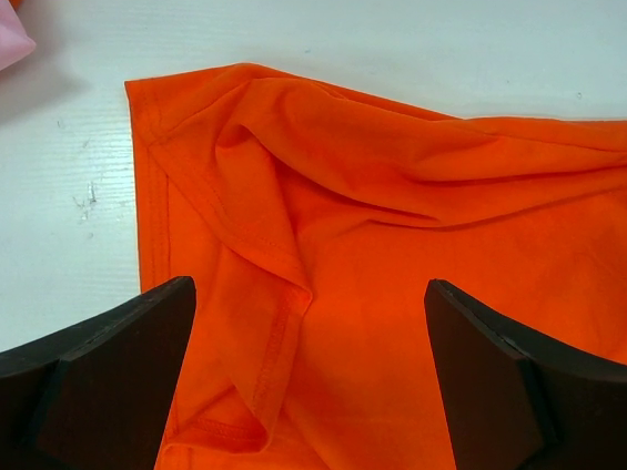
please estimate depth for the table at pixel (417, 32)
Report lengths in millimeters. Number only.
289
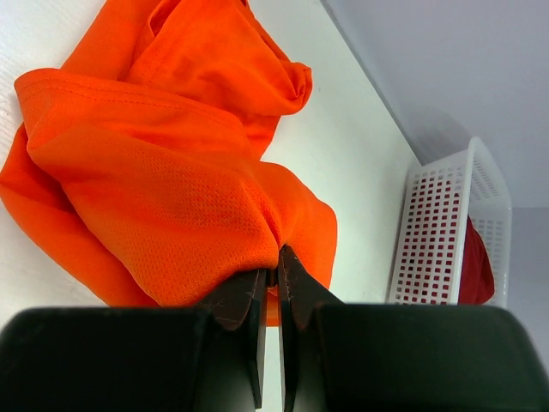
please estimate depth for the point at (161, 15)
Report lengths in millimeters. Number only.
243
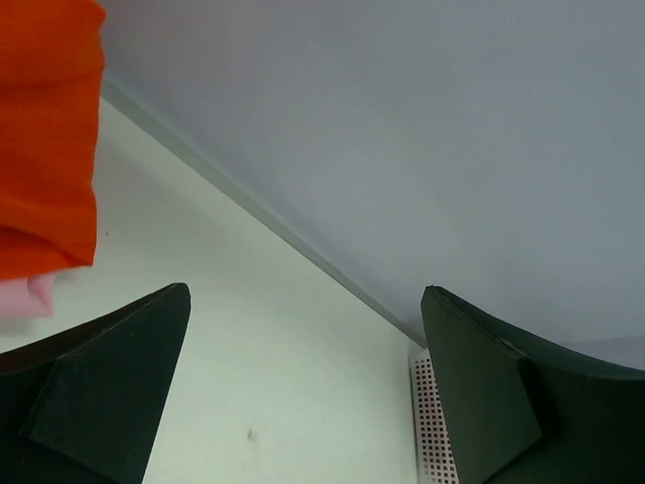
please estimate depth for the basket at pixel (431, 424)
Report lengths in millimeters. Number only.
728
